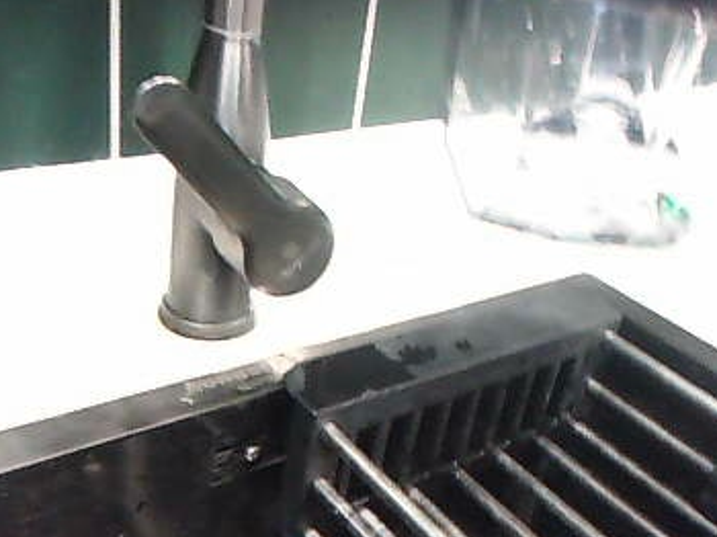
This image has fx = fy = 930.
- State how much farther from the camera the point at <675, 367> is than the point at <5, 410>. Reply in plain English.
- The gap is 4.7 inches.
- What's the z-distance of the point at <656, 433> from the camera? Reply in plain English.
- Depth: 19.5 inches.
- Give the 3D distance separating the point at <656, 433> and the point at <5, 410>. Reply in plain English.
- About 12.9 inches, straight-line.
